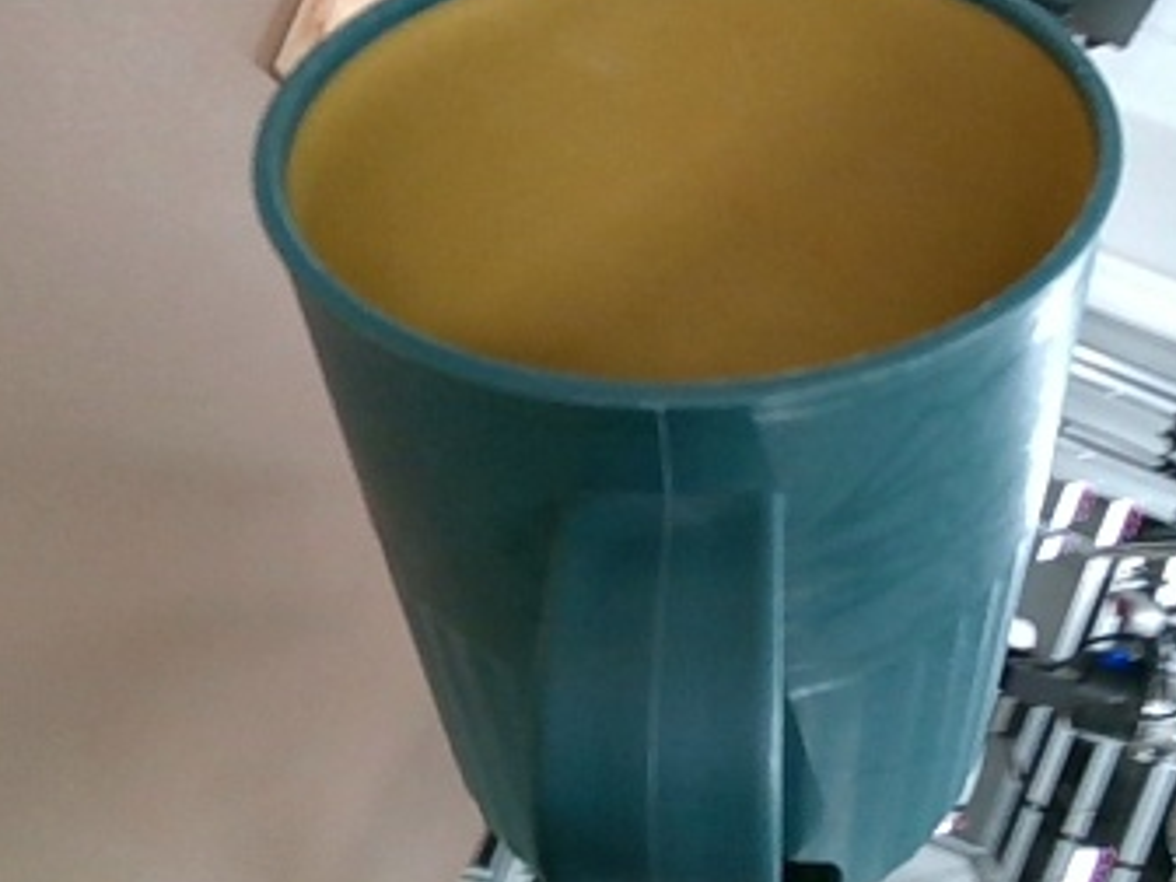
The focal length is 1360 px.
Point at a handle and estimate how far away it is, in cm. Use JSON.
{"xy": [659, 628], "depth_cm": 10.1}
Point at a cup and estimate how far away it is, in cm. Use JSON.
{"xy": [684, 236], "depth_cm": 17.1}
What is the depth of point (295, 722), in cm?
97.8
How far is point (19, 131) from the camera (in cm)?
47.3
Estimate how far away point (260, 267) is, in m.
0.674
